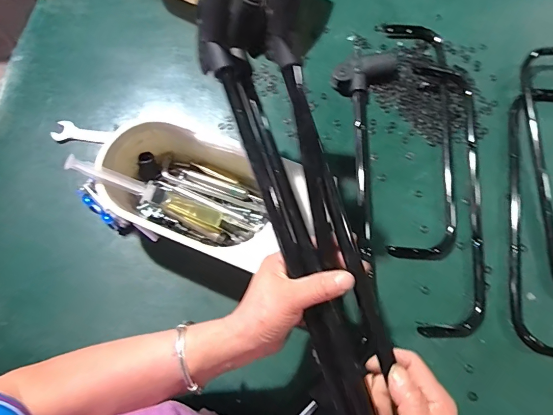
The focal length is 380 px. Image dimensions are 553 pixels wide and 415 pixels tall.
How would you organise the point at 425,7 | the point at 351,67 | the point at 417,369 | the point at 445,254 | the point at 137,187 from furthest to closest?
the point at 425,7 > the point at 351,67 > the point at 445,254 > the point at 137,187 > the point at 417,369

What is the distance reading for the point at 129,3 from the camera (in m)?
0.618

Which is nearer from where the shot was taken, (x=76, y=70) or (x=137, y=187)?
(x=137, y=187)

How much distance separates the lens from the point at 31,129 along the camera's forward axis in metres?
0.533

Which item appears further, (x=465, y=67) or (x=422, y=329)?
(x=465, y=67)

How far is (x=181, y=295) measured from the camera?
1.664 feet

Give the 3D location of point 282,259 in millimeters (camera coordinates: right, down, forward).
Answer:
(5, 49, 354)

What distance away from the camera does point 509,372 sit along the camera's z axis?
1.509ft

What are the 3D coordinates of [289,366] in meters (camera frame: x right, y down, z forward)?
(0.015, 0.195, 0.461)

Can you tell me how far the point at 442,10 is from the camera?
61.8cm

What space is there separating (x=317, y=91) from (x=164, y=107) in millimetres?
231

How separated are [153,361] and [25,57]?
0.517m

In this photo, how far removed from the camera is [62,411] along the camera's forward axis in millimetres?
293

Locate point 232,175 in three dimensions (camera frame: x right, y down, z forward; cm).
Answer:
(-6.4, -4.6, 53.9)

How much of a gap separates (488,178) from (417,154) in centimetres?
9.6

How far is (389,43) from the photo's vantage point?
0.599 m

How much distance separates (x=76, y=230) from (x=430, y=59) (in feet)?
1.896

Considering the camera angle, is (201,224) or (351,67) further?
(351,67)

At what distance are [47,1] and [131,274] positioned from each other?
0.467 m

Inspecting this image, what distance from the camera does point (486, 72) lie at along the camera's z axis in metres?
0.579

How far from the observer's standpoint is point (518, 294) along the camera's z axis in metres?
0.486

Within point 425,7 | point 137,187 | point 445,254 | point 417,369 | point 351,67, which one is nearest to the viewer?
point 417,369

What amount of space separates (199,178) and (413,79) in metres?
0.353
